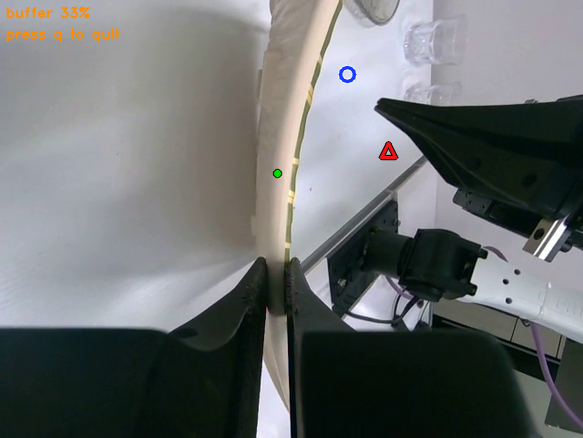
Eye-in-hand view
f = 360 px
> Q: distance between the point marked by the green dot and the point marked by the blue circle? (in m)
approximately 0.333 metres
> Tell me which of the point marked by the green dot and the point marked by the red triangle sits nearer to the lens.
the point marked by the green dot
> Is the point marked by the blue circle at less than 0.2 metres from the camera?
no
